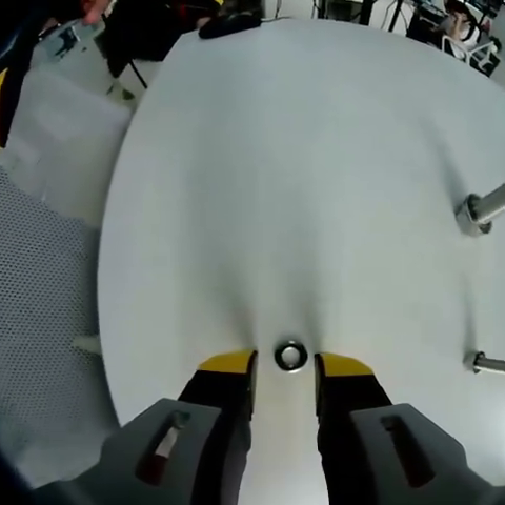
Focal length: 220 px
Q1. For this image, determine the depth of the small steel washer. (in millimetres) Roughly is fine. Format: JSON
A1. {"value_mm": 121}

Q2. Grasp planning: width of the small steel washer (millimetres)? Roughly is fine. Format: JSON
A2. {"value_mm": 19}

